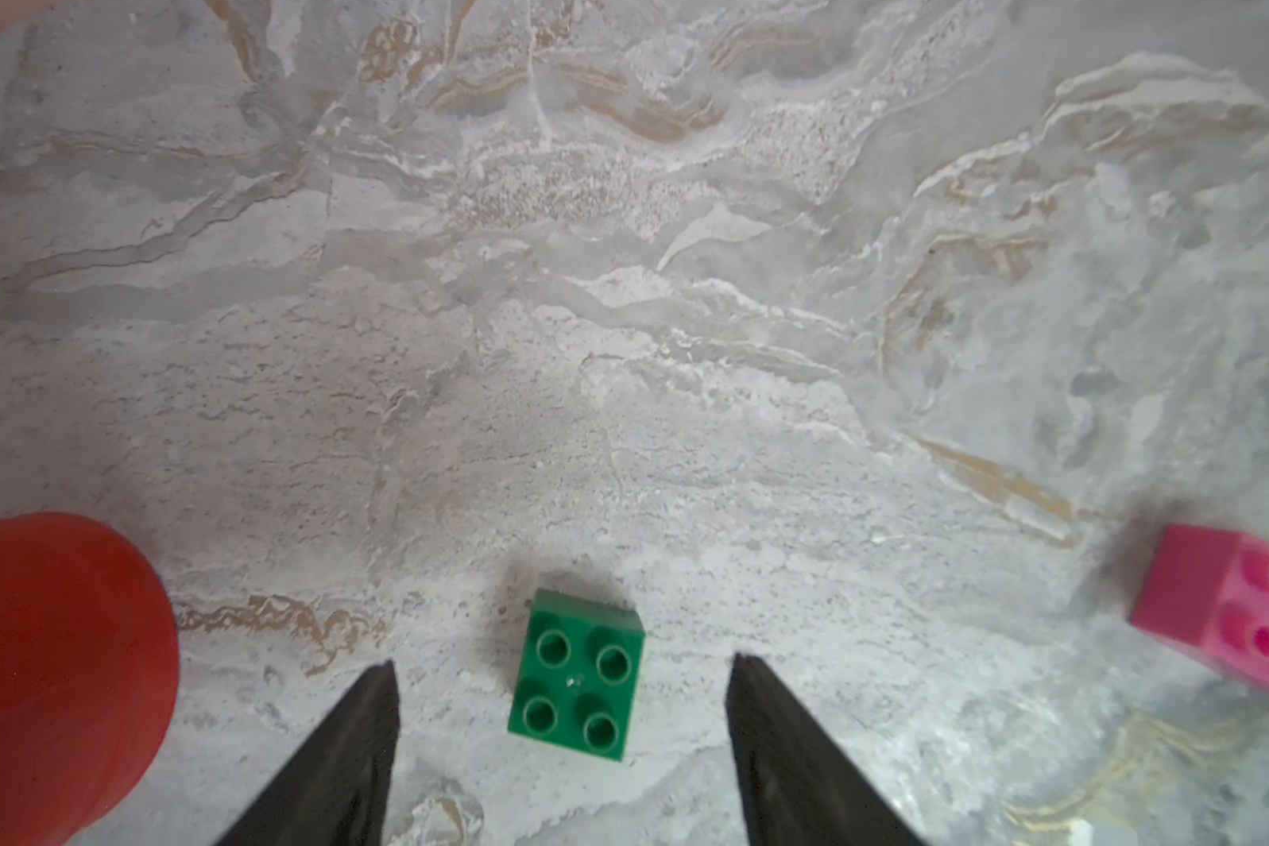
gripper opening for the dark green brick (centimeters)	3.0
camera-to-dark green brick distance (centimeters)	14.2
